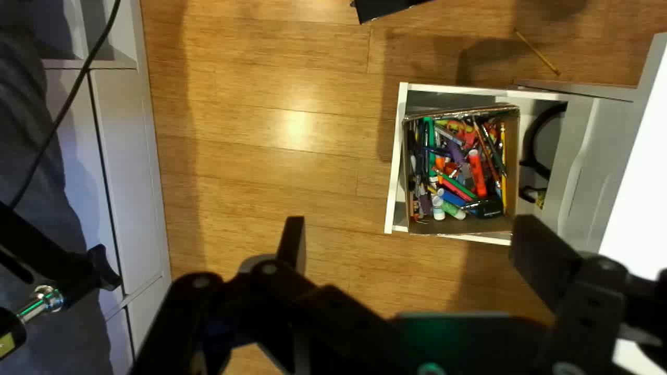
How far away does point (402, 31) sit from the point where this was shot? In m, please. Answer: The camera is 1.166m from point (402, 31).
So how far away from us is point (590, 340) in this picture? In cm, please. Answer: The camera is 7.8cm from point (590, 340).
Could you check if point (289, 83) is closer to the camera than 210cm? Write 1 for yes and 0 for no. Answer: 1
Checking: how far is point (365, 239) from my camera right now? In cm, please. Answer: Roughly 141.2cm.
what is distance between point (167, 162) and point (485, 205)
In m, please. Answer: About 1.175m, straight-line.
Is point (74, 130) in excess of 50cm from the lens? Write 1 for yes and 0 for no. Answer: 1
